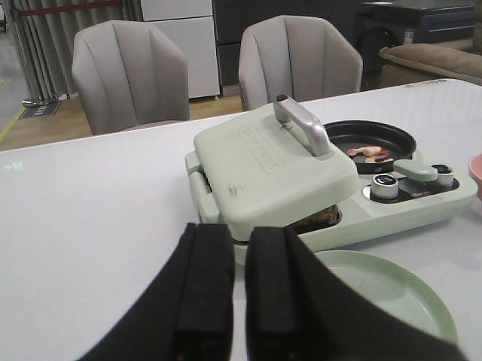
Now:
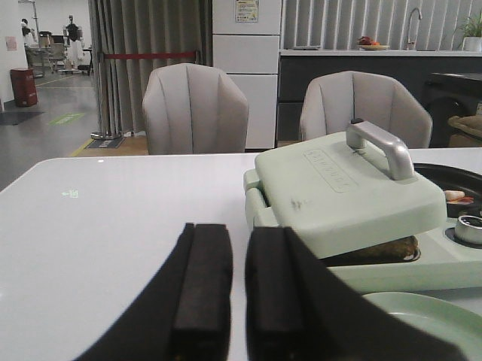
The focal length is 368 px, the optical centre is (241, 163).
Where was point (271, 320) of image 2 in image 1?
on the gripper
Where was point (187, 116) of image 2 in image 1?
[123, 78]
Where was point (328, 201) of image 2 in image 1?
[260, 184]
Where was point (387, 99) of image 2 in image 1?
[320, 42]
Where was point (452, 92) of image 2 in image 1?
[382, 22]
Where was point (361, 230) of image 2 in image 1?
[289, 209]
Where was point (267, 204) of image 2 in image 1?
[210, 189]
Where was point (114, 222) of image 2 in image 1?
[65, 220]
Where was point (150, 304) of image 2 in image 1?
on the gripper
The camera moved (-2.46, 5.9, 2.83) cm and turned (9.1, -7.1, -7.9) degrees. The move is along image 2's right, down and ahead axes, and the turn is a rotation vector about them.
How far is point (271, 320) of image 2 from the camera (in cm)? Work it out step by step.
Same point in image 1: it moves with the camera, so can't triangulate
Depth ≈ 7.8 cm
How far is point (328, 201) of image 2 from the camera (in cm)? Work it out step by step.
Same point in image 1: (260, 184)
Lens distortion: small
Without the rotation = (260, 184) rotated by (-9.1, 7.1, 7.9) degrees = (300, 250)
Shift in y = 250 - 201 = 49 px
Pixels from centre = 250 - 163 = 87 px
Depth = (focal length · move down - pixels from centre · move ahead) / shift = (368 · 5.9 - 87 · 2.83) / 49 = (2171.2 - 246.21) / 49 = 1924.99 / 49 = 39.3 cm
